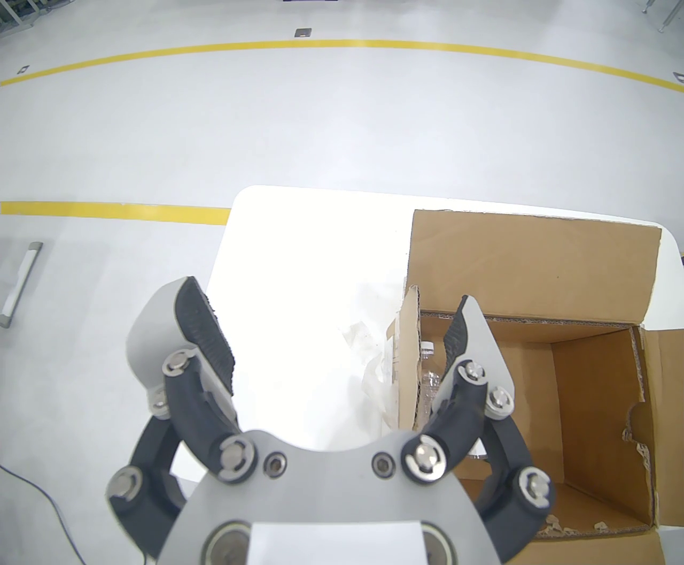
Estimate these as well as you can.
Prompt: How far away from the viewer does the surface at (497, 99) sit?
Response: roughly 1.42 m

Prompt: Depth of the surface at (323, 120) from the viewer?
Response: roughly 1.44 m

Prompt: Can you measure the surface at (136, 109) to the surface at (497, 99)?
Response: roughly 2.27 m

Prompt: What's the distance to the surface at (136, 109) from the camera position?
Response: roughly 1.57 m

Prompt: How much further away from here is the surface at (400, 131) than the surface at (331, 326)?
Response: roughly 0.90 m

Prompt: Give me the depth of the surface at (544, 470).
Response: roughly 0.38 m

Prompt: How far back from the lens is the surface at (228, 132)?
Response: roughly 1.45 m

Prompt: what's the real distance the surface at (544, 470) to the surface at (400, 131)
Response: roughly 1.52 m

